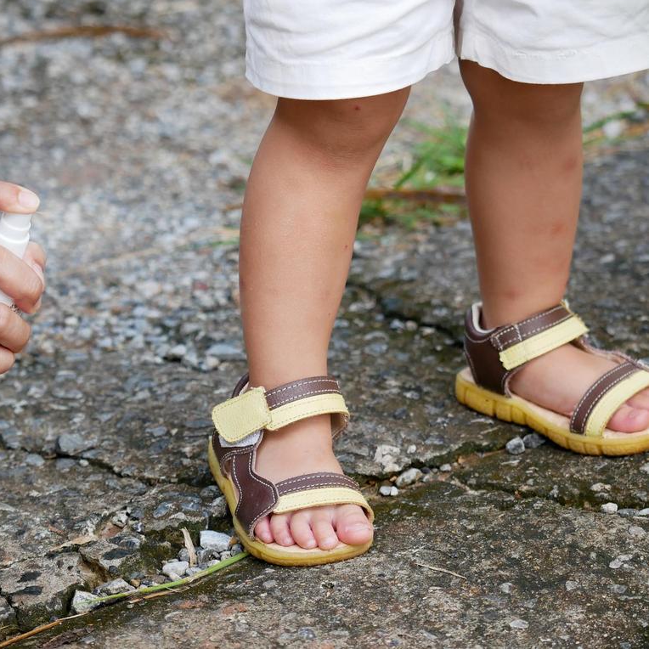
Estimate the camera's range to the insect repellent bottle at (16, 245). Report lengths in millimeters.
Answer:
It's 775 mm away.
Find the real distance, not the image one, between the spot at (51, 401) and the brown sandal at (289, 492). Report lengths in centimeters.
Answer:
Approximately 24.1 cm.
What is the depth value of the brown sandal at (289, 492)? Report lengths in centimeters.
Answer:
Close to 90.8 cm.
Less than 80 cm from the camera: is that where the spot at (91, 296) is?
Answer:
No.
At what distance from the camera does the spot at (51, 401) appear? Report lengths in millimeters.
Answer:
1091 mm or so.
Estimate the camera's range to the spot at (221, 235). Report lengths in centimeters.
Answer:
The camera is 135.4 cm from the spot at (221, 235).
